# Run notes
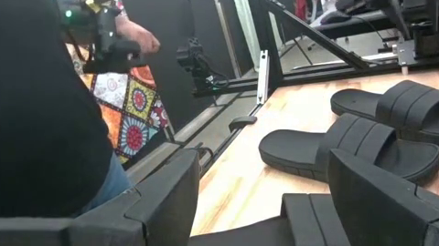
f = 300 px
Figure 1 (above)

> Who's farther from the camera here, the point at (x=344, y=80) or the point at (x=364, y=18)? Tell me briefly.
Probably the point at (x=364, y=18).
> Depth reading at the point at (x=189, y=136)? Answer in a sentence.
Its depth is about 3052 mm.
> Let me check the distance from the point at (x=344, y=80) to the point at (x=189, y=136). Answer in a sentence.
It comes to 2435 mm.
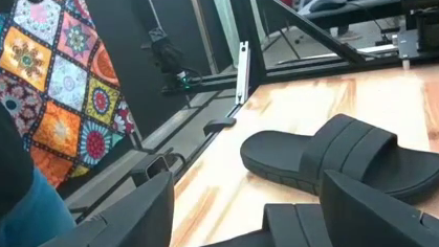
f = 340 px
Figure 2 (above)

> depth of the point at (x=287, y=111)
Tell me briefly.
Around 622 mm.
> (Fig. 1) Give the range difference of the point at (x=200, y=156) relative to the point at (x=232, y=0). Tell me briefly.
Just about -3074 mm.
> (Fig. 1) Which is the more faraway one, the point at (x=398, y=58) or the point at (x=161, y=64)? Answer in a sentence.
The point at (x=161, y=64) is the farther one.
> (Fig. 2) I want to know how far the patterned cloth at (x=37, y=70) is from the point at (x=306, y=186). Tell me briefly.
Just about 2106 mm.
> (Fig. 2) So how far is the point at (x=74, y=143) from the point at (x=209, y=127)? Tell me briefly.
roughly 1871 mm
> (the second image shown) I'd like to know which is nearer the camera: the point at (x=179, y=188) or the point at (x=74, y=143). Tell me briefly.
the point at (x=179, y=188)
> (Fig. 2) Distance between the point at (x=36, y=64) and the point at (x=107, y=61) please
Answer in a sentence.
I get 580 mm.
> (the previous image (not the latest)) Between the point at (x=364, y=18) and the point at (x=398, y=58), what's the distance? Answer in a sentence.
It's about 471 mm.
